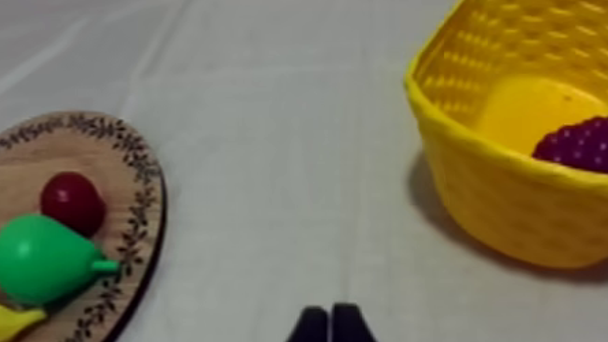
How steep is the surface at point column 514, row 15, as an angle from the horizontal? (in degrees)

75°.

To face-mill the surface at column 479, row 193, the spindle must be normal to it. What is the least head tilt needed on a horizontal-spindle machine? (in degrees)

9°.

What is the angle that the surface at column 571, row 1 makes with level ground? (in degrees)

79°.

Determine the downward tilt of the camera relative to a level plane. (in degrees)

47°.

